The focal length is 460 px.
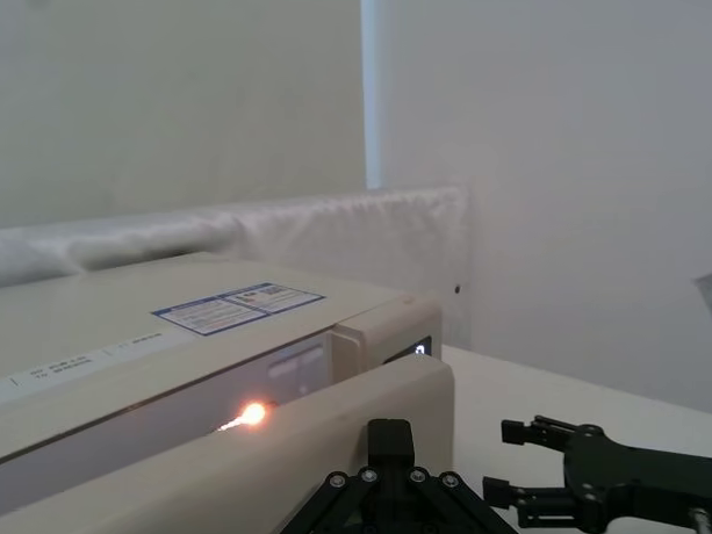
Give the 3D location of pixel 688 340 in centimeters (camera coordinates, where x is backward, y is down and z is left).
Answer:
(-74.4, 12.2, -54.8)

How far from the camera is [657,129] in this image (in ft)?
2.313

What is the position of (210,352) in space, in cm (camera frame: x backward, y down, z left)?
(-22.2, 4.1, 7.0)

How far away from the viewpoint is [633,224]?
75.4cm

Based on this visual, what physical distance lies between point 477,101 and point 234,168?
0.468 meters

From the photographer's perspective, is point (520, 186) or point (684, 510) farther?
point (520, 186)

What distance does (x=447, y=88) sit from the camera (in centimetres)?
88.1

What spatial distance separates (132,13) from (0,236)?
334mm

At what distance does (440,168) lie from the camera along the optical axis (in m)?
0.928

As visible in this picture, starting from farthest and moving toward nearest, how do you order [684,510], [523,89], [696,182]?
[523,89] > [696,182] > [684,510]

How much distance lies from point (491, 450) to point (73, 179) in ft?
1.904

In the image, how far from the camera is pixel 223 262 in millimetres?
436

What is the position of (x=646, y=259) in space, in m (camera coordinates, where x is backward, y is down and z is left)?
(-0.754, -0.013, -0.483)

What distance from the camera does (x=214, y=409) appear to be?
205 mm

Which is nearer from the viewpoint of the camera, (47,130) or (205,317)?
(205,317)

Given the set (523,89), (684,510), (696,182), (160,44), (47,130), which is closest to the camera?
(684,510)

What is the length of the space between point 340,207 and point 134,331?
449 millimetres

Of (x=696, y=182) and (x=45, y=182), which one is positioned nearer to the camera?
(x=45, y=182)

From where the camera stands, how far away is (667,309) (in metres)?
0.752

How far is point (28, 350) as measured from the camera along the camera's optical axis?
9.04 inches

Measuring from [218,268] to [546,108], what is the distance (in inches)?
25.65

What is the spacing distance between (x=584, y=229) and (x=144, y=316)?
2.454 ft

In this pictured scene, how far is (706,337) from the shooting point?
729 millimetres
